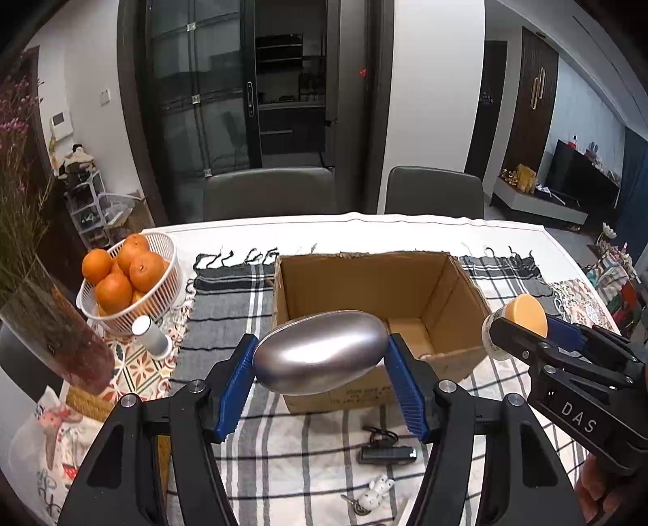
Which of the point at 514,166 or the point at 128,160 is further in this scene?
the point at 514,166

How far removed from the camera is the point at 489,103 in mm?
1932

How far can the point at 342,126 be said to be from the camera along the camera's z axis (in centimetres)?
136.8

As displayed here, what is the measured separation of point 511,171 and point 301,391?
3.070 metres

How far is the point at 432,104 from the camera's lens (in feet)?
3.492

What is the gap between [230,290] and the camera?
0.449 m

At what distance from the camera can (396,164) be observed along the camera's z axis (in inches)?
52.80

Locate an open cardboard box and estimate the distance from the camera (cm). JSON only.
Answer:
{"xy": [438, 283], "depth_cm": 33.5}

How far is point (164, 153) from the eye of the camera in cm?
124.4

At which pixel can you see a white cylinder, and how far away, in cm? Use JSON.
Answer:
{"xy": [152, 336], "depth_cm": 31.1}

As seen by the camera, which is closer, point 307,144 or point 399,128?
point 399,128

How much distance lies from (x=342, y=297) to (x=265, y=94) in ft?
11.341

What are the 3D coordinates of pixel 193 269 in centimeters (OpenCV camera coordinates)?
(-27.5, -1.3, 49.0)

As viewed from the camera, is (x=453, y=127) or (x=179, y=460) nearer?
(x=179, y=460)

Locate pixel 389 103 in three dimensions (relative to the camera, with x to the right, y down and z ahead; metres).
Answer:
(0.369, -0.929, 1.076)

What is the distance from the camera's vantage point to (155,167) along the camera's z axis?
129.3 centimetres

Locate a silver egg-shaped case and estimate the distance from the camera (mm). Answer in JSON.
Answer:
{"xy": [320, 352], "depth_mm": 97}

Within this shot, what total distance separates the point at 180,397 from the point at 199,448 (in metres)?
0.024

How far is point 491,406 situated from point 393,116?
1448 mm

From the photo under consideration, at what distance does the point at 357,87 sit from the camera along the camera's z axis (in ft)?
3.861
